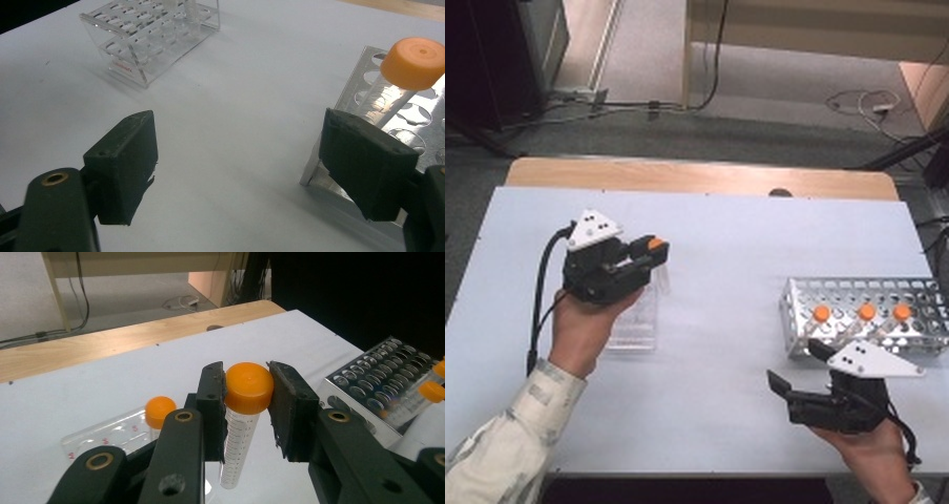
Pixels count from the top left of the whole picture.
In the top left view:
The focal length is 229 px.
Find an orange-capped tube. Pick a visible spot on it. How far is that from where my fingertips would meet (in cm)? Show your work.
Where the fingertips would meet: at (240, 139), depth ≈ 11.2 cm
Orange-capped tube: at (415, 62), depth ≈ 8.6 cm
Forward = object depth − fingertip depth = 8.6 − 11.2 = -2.6 cm
Right of the fingertips ≈ 6.5 cm
Down from the fingertips ≈ -3.1 cm
Total distance = √(forward² + right² + down²) = √((-2.6)² + 6.5² + (-3.1)²) = 7.7 cm
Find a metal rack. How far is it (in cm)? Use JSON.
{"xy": [434, 128], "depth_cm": 12.8}
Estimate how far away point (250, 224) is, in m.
0.175
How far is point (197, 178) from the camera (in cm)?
20.1
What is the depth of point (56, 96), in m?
0.283
